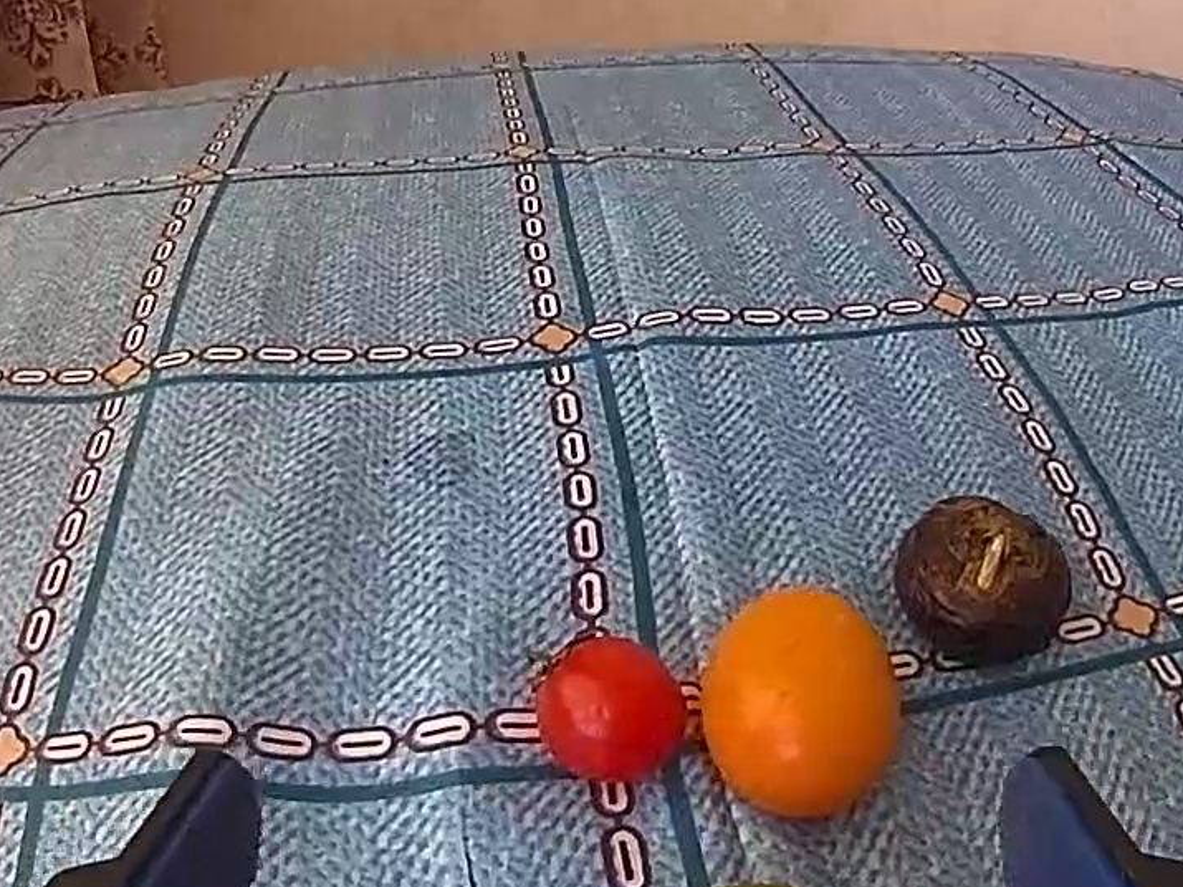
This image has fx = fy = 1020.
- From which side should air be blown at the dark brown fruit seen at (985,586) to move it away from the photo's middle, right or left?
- Left
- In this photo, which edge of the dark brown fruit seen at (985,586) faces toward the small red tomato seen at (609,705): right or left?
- Left
